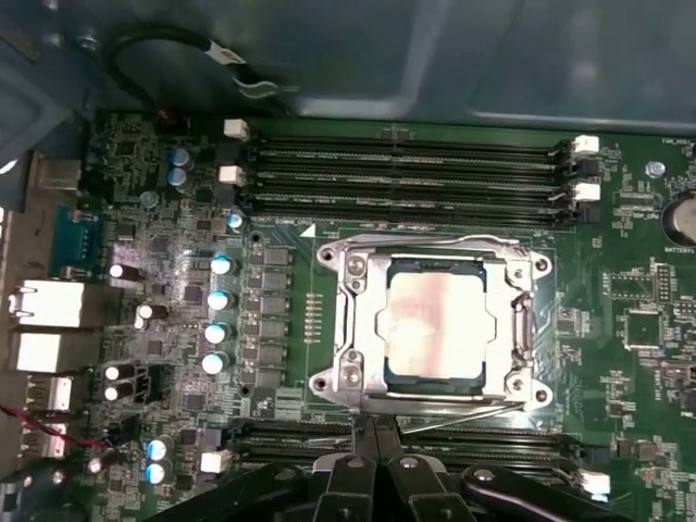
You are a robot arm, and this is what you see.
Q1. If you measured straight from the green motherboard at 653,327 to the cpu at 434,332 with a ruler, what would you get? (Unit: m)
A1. 0.098 m

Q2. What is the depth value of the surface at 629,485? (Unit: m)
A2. 0.179 m

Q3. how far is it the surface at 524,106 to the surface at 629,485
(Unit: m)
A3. 0.165 m

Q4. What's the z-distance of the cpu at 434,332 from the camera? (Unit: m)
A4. 0.178 m

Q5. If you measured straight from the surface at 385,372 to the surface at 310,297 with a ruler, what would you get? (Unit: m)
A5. 0.045 m

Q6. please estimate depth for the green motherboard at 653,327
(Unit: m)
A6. 0.186 m

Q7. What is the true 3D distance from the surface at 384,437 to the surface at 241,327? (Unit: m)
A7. 0.080 m

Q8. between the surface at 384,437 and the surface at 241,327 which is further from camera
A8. the surface at 241,327

